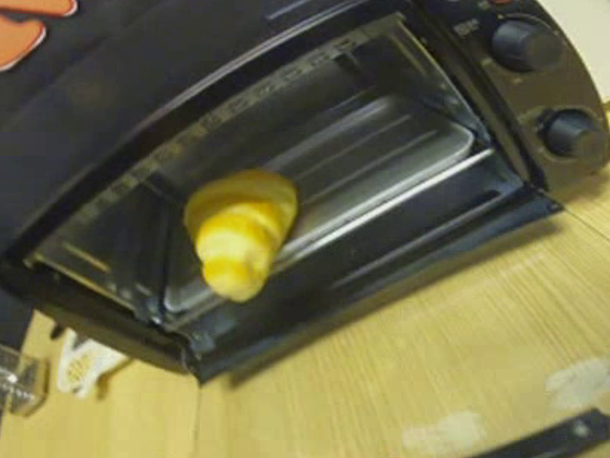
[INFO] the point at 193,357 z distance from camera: 12.4 inches
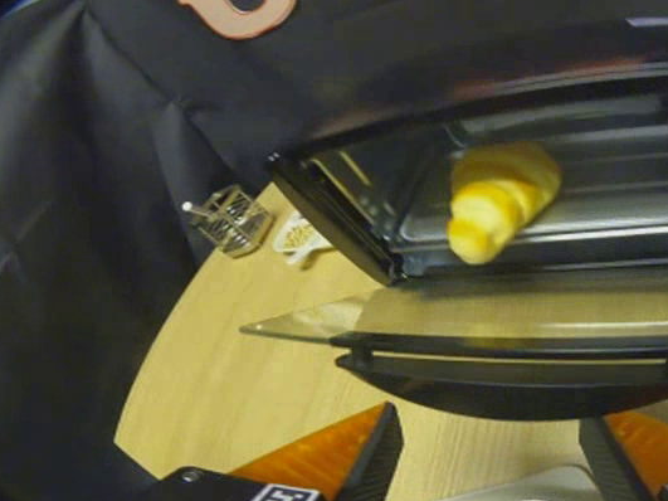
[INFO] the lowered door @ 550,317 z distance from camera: 9.7 inches
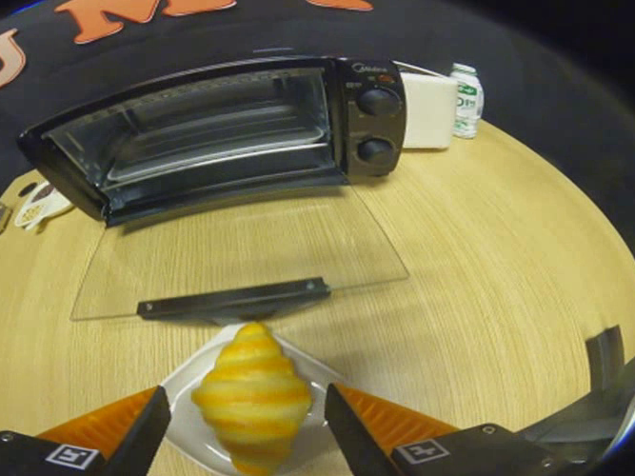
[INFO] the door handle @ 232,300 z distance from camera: 8.0 inches
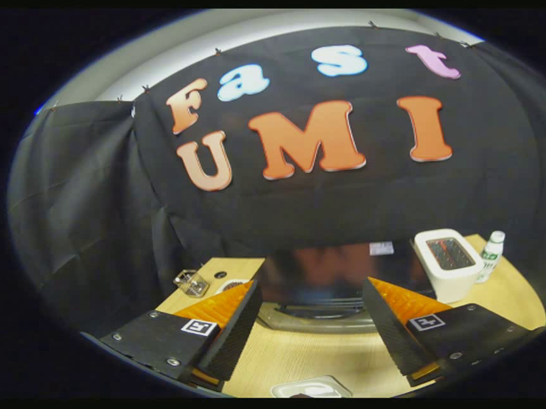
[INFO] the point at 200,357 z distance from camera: 1.9 inches
